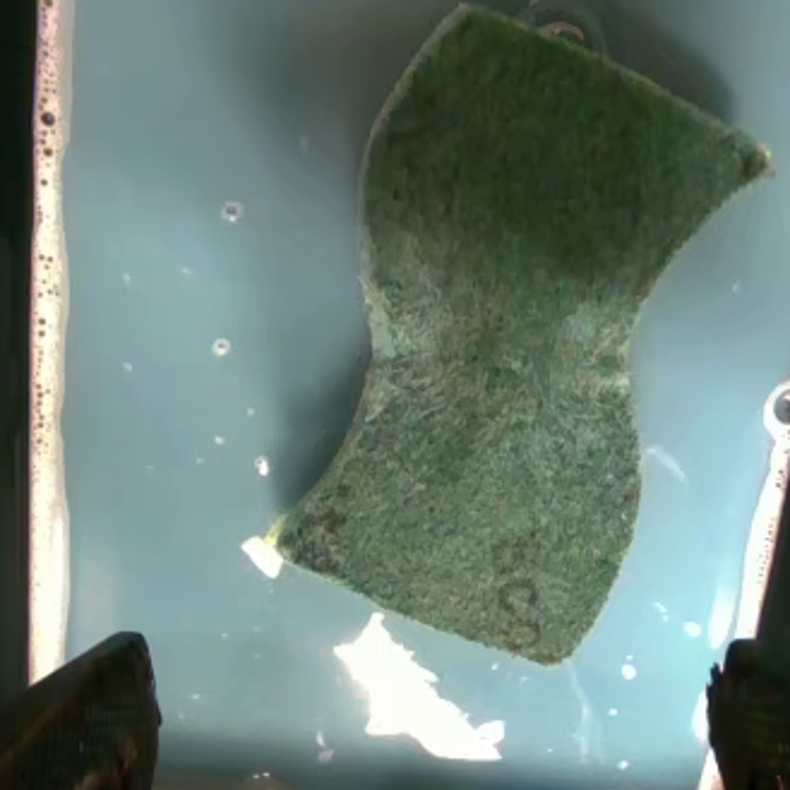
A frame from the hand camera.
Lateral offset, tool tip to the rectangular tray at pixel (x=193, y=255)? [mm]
My estimate is 52 millimeters left.
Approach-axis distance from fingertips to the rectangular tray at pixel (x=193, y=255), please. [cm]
About 9.4 centimeters along the axis.
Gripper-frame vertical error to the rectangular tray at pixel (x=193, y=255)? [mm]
It's 27 millimeters up in the gripper's frame.
